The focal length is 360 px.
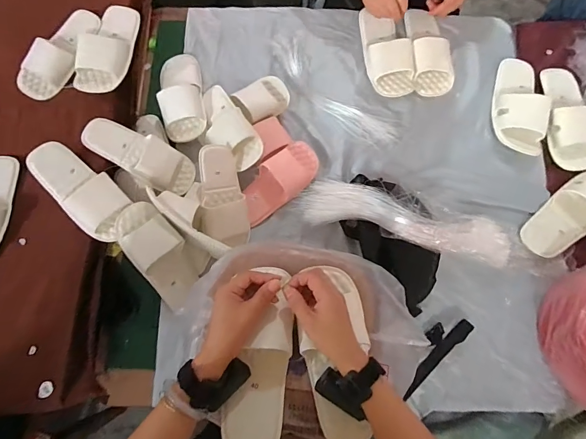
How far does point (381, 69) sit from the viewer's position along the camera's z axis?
3.014 feet

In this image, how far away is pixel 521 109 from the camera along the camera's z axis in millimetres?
875

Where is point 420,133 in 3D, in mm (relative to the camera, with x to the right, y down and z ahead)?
(302, -206, 870)

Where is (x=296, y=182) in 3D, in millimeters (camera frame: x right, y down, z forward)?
(8, -82, 803)

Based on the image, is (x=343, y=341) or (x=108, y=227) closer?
(x=343, y=341)

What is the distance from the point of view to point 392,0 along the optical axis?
0.849 metres

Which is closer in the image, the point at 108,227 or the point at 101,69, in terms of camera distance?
the point at 108,227

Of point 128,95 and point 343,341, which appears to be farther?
point 128,95

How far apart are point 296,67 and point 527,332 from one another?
0.803 metres

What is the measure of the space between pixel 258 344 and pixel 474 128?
742mm

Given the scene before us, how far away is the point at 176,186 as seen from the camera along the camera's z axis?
0.791 metres

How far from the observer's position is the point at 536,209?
0.836 metres

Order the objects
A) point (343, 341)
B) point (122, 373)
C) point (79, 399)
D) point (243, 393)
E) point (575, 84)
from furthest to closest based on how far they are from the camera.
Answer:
point (575, 84) > point (122, 373) > point (79, 399) > point (243, 393) > point (343, 341)

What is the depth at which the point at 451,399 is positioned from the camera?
72.0 cm

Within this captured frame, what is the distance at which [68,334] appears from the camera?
63.8cm

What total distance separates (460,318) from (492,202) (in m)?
0.280

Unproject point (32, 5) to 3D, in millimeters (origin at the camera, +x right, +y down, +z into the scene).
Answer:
(-626, -514, 856)

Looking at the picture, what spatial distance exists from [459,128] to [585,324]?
0.484 metres

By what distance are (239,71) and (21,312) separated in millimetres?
698

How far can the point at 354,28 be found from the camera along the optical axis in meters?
0.955

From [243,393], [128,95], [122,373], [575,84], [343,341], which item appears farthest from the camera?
[575,84]

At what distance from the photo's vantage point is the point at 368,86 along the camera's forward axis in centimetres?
91.6

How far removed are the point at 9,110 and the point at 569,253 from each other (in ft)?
4.056
